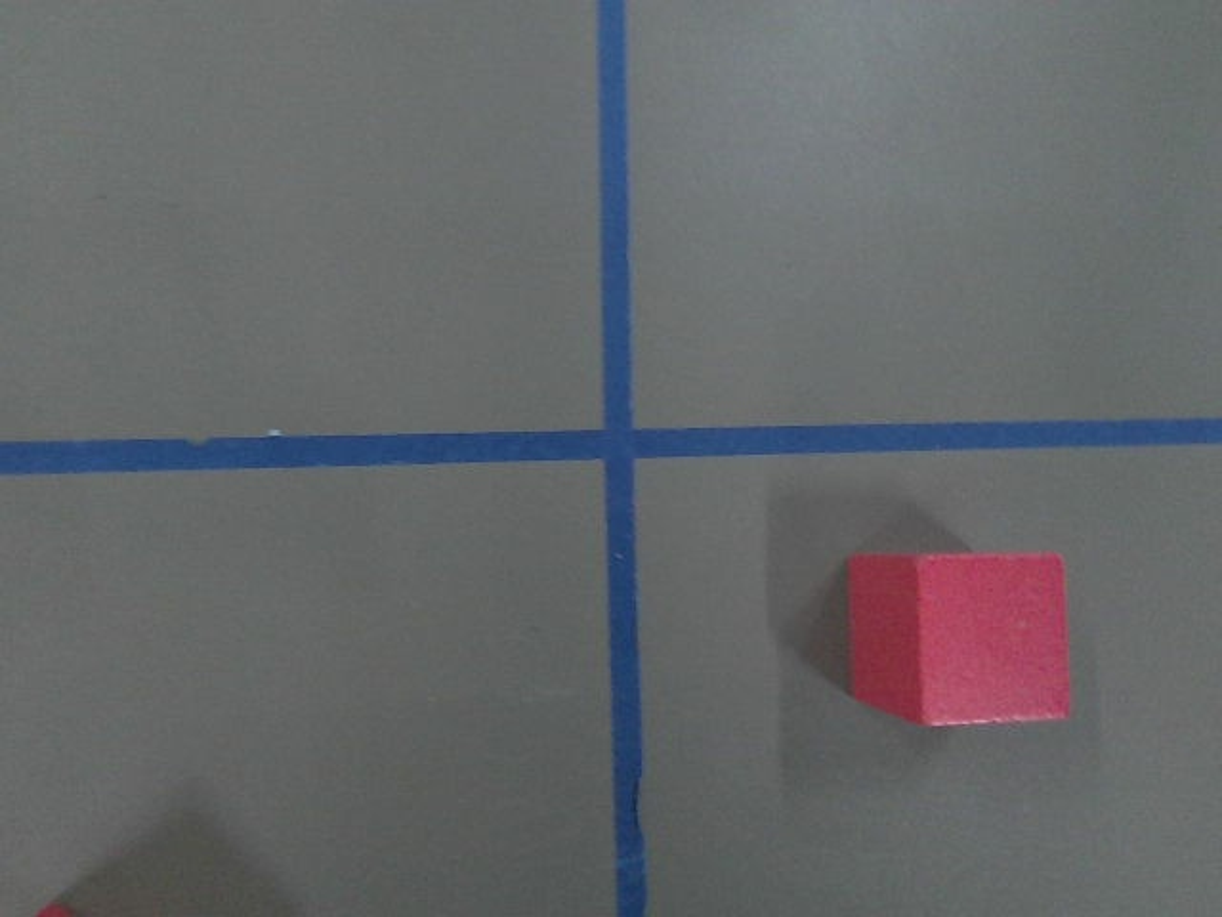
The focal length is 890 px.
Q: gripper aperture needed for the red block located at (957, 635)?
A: Roughly 67 millimeters.
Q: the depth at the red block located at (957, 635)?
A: Roughly 269 millimeters.
